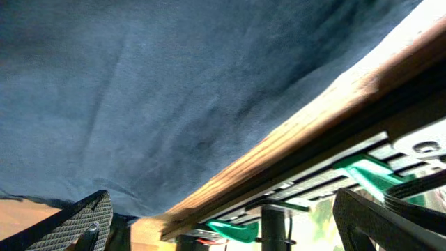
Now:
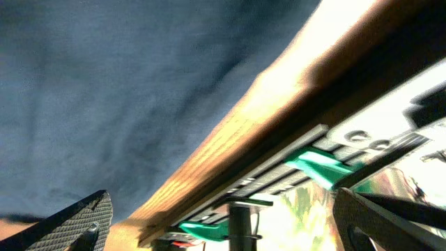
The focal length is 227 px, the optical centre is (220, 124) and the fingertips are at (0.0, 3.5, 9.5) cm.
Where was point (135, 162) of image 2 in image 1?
[183, 159]
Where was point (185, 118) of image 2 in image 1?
[246, 119]
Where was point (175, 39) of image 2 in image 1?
[250, 40]
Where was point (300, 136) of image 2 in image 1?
[356, 142]
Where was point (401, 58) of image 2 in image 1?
out of view
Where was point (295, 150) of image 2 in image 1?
[346, 157]
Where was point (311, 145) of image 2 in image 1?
[366, 153]
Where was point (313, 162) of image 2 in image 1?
[365, 170]
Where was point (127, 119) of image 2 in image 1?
[183, 117]
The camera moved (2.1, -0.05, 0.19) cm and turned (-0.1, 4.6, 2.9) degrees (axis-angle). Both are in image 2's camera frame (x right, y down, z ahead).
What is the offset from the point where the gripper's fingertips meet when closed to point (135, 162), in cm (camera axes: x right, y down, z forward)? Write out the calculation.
Same point in image 1: (183, 159)
Lens distortion: small
With the camera's turn undone = (183, 159) rotated by (0.1, -4.6, -2.9) degrees = (166, 161)
Parallax in x = 166 - 135 = 31 px
Pixels from centre = 166 - 220 = -54 px
Depth = (focal length * move right - pixels from centre * move ahead) / parallax = (227 * 2.1 - (-54) * 0.19) / 31 = (476.7 - (-10.26)) / 31 = 486.96 / 31 = 15.7 cm
Right of the camera = (x - centre x) * depth / focal length = (135 - 220) * 15.7 / 227 = -5.9 cm
Down from the camera = (y - centre y) * depth / focal length = (162 - 124) * 15.7 / 227 = 2.6 cm
Offset = (right, down, depth) - fingertips = (-5.9, 2.6, 15.7) - (0.0, 3.5, 9.5) = (-5.9, -0.9, 6.2) cm
If I closed now, would that point be between the fingertips? no
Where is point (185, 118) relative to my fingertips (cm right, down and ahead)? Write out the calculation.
Same point in image 1: (246, 119)
Lens distortion: small
With the camera's turn undone = (246, 119) rotated by (0.1, -4.6, -2.9) degrees = (227, 118)
Parallax in x = 227 - 185 = 42 px
Pixels from centre = 227 - 220 = 7 px
Depth = (focal length * move right - pixels from centre * move ahead) / parallax = (227 * 2.1 - 7 * 0.19) / 42 = (476.7 - 1.33) / 42 = 475.37 / 42 = 11.3 cm
Right of the camera = (x - centre x) * depth / focal length = (185 - 220) * 11.3 / 227 = -1.7 cm
Down from the camera = (y - centre y) * depth / focal length = (118 - 124) * 11.3 / 227 = -0.3 cm
Offset = (right, down, depth) - fingertips = (-1.7, -0.3, 11.3) - (0.0, 3.5, 9.5) = (-1.7, -3.8, 1.8) cm
If I closed now, would that point be between the fingertips? no
